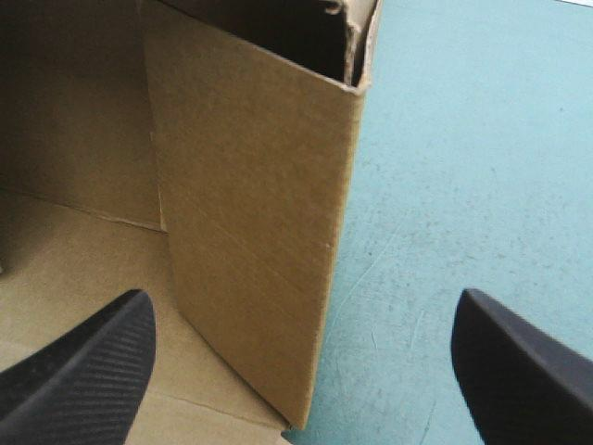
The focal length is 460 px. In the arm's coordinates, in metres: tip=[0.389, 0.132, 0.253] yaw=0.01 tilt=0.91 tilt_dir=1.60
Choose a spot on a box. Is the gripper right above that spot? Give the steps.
Box: at (178, 153)
Spot straight below the gripper: (298, 387)
Gap right in the picture ≈ -0.051 m
Gap up in the picture ≈ 0.078 m
Picture right, in the arm's axes = (cos(yaw), sin(yaw)) = (cos(0.01), sin(0.01)) = (1.000, 0.010)
Picture up, in the arm's axes = (-sin(yaw), cos(yaw)) = (-0.010, 1.000)
Move = gap right * picture right + gap up * picture up = -0.051 * (1.000, 0.010) + 0.078 * (-0.010, 1.000) = (-0.052, 0.077) m
New position = tip + move = (0.389, 0.132) + (-0.052, 0.077) = (0.337, 0.209) m
Distance to move = sqrt((-0.052)^2 + 0.077^2) = 0.093 m
Lined up (within 0.02 m)? 0.093 >= 0.02, so no
